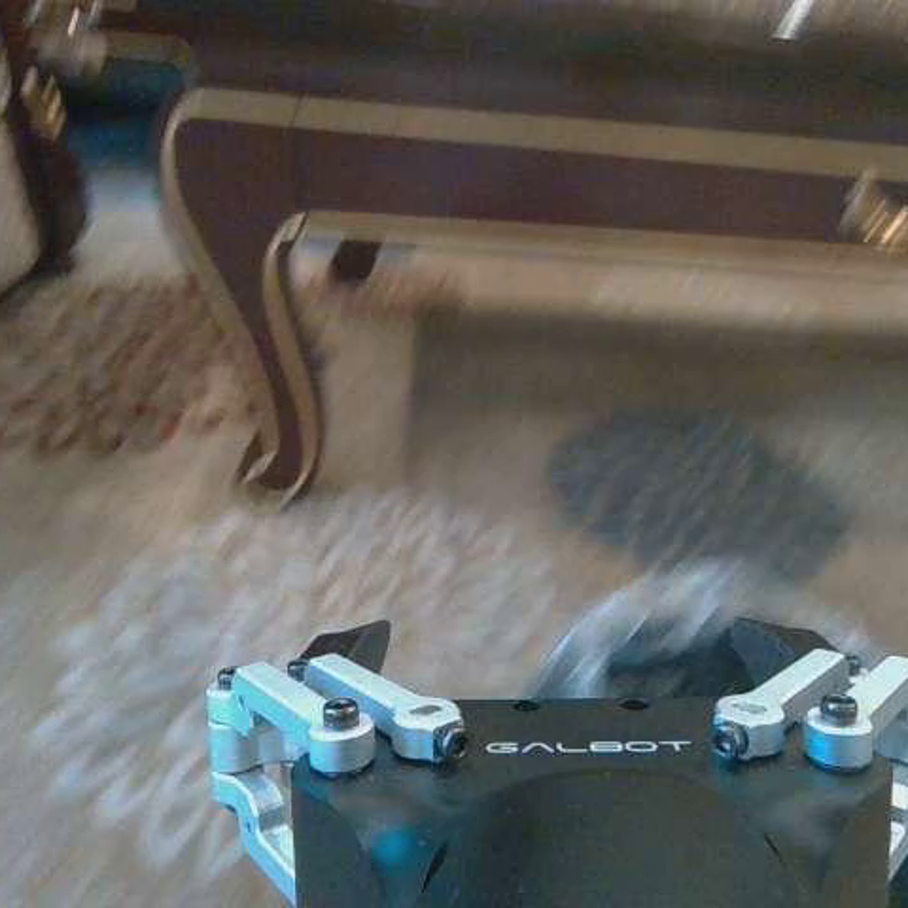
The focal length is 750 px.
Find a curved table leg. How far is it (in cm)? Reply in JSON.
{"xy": [226, 169], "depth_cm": 63.0}
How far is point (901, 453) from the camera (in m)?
1.06
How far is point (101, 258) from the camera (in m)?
1.40
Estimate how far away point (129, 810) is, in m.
0.52
